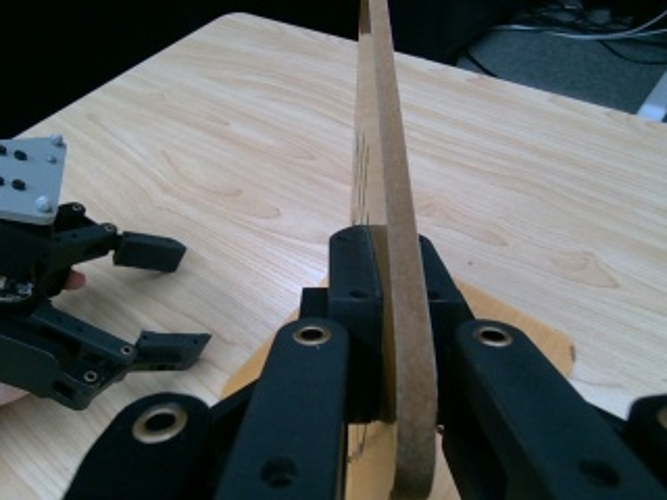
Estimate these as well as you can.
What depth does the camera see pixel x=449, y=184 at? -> 33.1 centimetres
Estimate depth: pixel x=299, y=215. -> 32.8 centimetres
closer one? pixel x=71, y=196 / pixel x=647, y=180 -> pixel x=647, y=180
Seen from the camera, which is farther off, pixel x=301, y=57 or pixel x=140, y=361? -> pixel x=301, y=57
